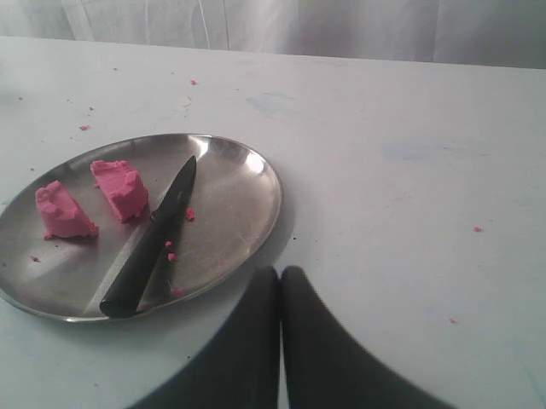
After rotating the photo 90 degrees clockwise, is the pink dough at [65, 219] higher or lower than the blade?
higher
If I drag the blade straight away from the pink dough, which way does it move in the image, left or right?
right
